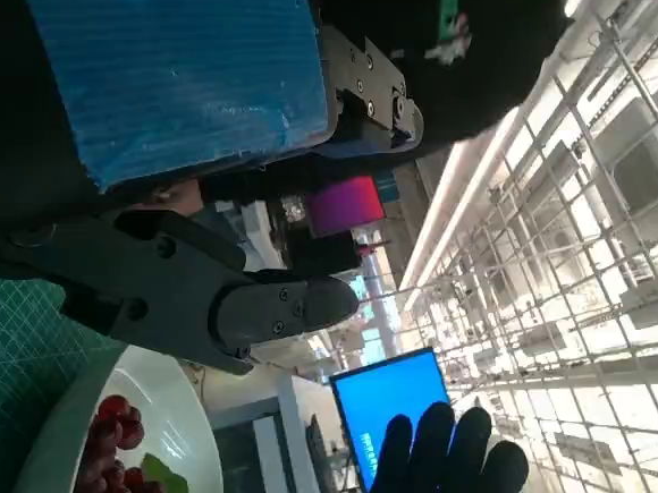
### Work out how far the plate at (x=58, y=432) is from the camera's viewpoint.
Its depth is about 273 millimetres.

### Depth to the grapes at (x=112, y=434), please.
Somewhere near 270 millimetres.

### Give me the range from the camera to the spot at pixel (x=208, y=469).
461 millimetres.

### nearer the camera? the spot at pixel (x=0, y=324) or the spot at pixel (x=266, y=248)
the spot at pixel (x=0, y=324)

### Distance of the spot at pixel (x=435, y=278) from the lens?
It's about 6017 millimetres away.

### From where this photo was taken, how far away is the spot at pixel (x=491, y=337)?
5887 millimetres from the camera.

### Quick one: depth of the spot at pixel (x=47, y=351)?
333 millimetres or so.

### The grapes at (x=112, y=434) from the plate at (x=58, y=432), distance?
Best guess: 34 millimetres.

